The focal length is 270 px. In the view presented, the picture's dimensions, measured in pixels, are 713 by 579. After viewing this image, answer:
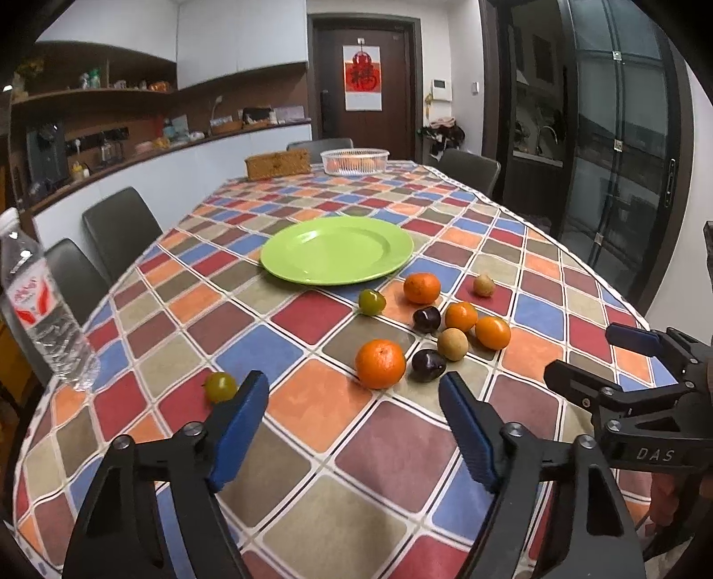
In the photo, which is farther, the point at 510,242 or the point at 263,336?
the point at 510,242

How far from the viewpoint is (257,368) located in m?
0.235

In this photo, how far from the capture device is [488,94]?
1.371 meters

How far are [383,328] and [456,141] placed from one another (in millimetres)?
2256

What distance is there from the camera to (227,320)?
0.291 metres

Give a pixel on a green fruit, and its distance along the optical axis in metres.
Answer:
[372,302], 0.276 metres

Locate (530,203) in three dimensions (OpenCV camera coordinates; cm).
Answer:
(154.7, -87.5, 192.8)

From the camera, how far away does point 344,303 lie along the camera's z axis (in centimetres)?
30.7

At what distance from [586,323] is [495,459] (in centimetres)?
32.6

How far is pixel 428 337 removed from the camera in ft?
0.854

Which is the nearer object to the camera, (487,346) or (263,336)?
(487,346)

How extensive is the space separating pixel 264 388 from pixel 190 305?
0.273 m

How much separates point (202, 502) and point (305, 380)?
180mm

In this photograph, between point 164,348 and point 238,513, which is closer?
point 238,513

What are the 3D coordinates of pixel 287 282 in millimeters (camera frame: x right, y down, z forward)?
(-86, -27, 349)

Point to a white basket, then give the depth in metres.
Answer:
(355,161), 0.881 metres

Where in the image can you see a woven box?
[276,163]

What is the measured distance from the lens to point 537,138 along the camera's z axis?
6.616ft

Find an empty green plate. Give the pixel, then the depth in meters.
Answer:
(337, 254), 0.396 meters

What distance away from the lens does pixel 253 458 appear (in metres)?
0.166

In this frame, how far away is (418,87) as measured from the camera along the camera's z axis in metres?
1.811

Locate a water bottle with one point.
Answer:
[43, 307]
